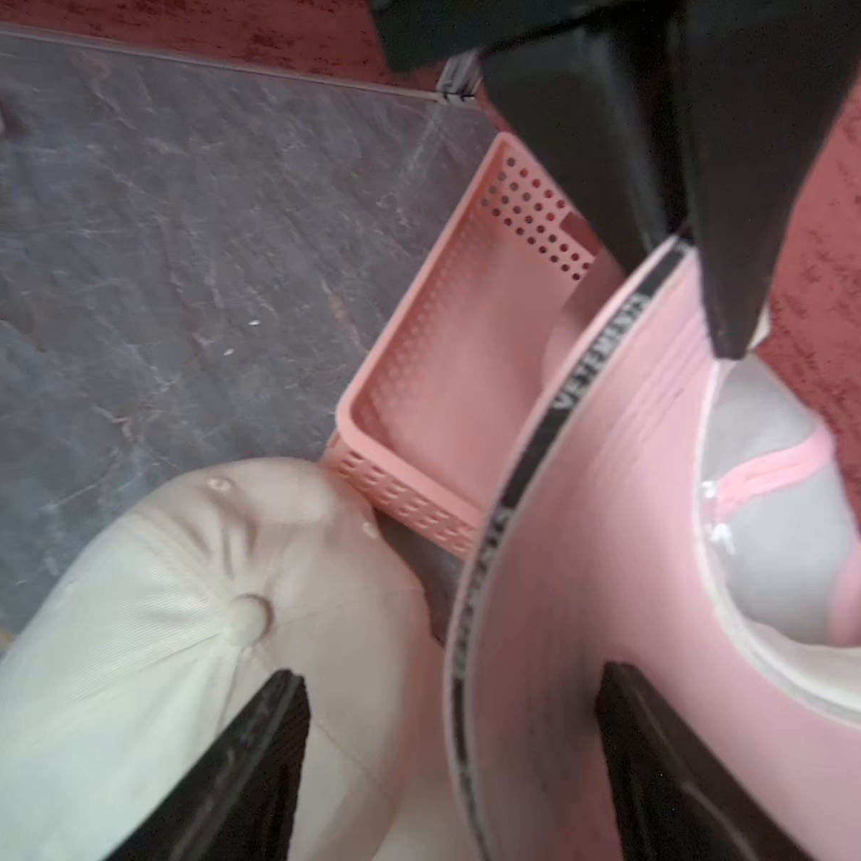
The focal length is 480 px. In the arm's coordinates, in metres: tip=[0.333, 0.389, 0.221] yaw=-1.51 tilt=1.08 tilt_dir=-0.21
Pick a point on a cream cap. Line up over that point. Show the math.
Cream cap: at (186, 641)
Spot straight below the gripper: (272, 722)
Offset right in the picture ≈ -0.050 m
Offset up in the picture ≈ 0.016 m
Picture right, in the arm's axes = (cos(yaw), sin(yaw)) = (cos(-1.51), sin(-1.51)) = (0.061, -0.998)
Picture up, in the arm's axes = (-sin(yaw), cos(yaw)) = (0.998, 0.061)
Move = offset right · picture right + offset up · picture up = -0.050 · (0.061, -0.998) + 0.016 · (0.998, 0.061) = (0.013, 0.051) m
New position = tip + move = (0.333, 0.389) + (0.013, 0.051) = (0.346, 0.440) m
Length of the move = √(0.013² + 0.051²) = 0.053 m
Already lined up (within 0.02 m)? 0.053 ≥ 0.02, so no
